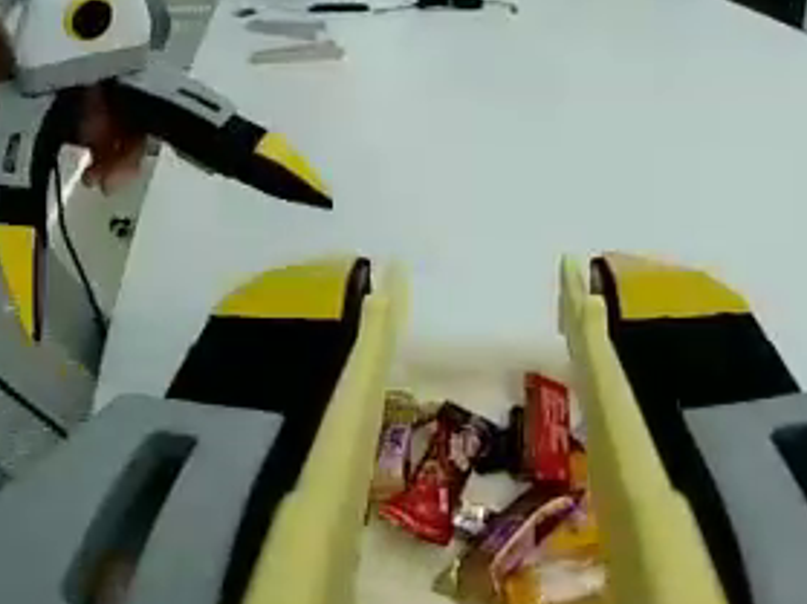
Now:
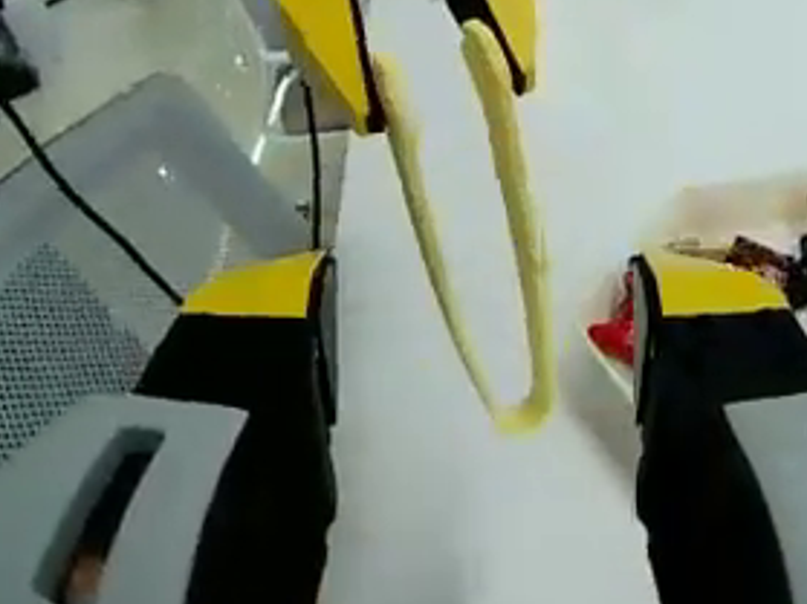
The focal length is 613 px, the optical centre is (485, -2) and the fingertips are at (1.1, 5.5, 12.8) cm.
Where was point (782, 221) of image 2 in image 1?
[497, 389]
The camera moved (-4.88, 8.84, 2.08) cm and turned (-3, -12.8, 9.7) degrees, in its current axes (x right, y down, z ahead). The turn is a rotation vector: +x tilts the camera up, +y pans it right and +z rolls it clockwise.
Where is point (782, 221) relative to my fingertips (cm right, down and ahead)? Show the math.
Same point in image 1: (497, 389)
Lens distortion: too large to triangulate
Depth ≈ 31.3 cm
Right of the camera ≈ 17.4 cm
Down from the camera ≈ 13.1 cm
Offset = (right, down, depth) - fingertips = (17.4, 13.1, 31.3) - (1.1, 5.5, 12.8) = (16.3, 7.6, 18.5) cm
Between the fingers? no
